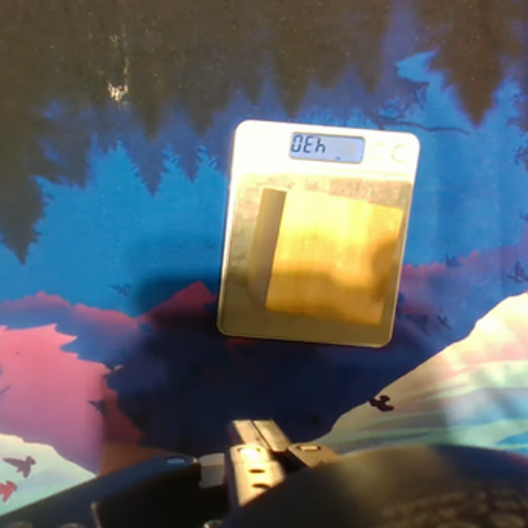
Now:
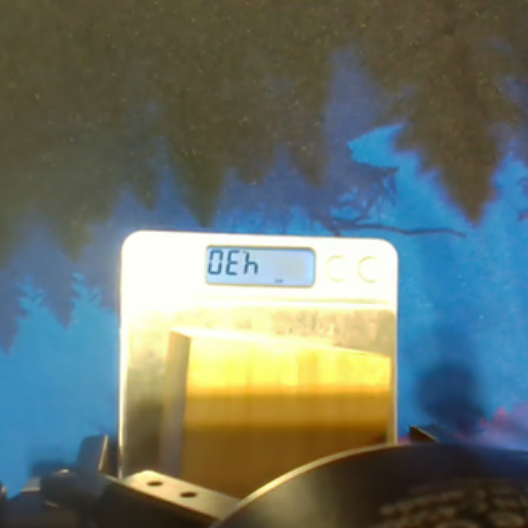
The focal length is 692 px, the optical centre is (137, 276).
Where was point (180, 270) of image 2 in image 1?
[273, 147]
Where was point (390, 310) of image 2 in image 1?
[409, 181]
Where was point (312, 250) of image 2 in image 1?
[363, 138]
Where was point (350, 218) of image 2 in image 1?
[392, 117]
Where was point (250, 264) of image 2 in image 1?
[320, 146]
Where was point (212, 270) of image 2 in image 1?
[294, 149]
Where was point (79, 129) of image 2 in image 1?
[211, 44]
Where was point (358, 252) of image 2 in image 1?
[393, 141]
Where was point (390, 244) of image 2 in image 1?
[416, 137]
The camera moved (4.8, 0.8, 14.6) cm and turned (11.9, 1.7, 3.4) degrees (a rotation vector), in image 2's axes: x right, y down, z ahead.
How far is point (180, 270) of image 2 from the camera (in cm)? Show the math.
Same point in image 1: (273, 147)
Lens distortion: small
Corrected for the turn = (273, 147) rotated by (-11.9, -1.7, -3.4) degrees = (246, 285)
Shift in x = 246 - 180 = 66 px
Pixels from centre = 246 - 137 = 109 px
Depth = (focal length * move right - pixels from centre * move ahead) / shift = (692 * 4.8 - 109 * 14.6) / 66 = (3321.6 - 1591.4) / 66 = 1730.2 / 66 = 26.2 cm
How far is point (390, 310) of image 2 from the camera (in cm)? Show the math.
Same point in image 1: (409, 181)
Lens distortion: small
Corrected for the turn = (409, 181) rotated by (-11.9, -1.7, -3.4) degrees = (381, 311)
Shift in x = 381 - 390 = -9 px, too small to triangulate
Estimated depth: about 26.7 cm
